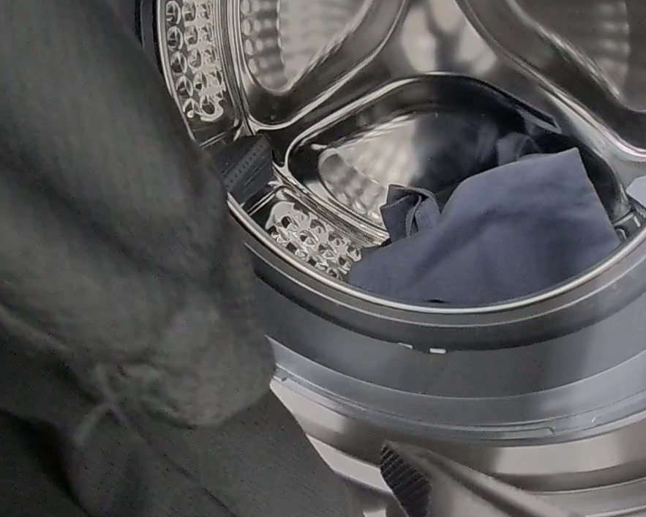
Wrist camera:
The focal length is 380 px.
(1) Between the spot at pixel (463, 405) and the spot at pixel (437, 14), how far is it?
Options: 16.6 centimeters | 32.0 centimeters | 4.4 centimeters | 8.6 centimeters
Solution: 32.0 centimeters
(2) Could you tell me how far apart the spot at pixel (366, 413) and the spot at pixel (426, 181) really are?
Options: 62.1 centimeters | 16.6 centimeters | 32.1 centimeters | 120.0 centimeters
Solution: 32.1 centimeters
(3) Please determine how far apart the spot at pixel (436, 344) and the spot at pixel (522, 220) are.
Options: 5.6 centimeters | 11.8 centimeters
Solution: 11.8 centimeters
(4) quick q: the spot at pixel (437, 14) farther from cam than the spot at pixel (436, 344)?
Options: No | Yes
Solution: Yes
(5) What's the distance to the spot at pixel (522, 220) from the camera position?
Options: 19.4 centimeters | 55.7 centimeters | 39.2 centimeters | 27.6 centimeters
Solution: 27.6 centimeters
